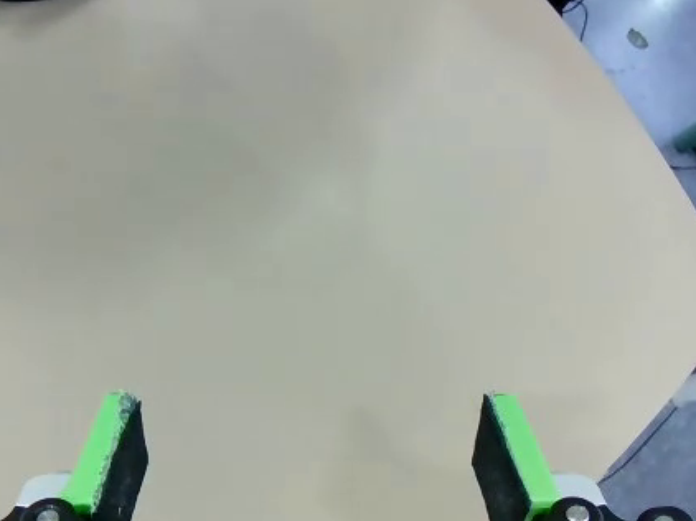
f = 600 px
Checking: how far is pixel (315, 122) from my camera right now, in centimetres? Digits only.
=> 38.9
Tell me which of pixel (502, 73) and pixel (40, 330) sits nearer to the lens.
=> pixel (40, 330)
Not the pixel distance, the real one: how far is pixel (502, 73) from pixel (40, 330), in centimetres? Digits only.
=> 37.3
How far off is pixel (535, 370) from whoever took this picture, in centimetres? Digits only.
=> 38.5
What's the distance to pixel (591, 352) from the camera position, in centimetres? Digits only.
=> 39.8
Find the depth of pixel (325, 22). Give it in centimetres. Digits only.
=> 41.1
Estimate the distance between the camera and pixel (442, 258). Give it in centimetres. Digits only.
=> 38.7
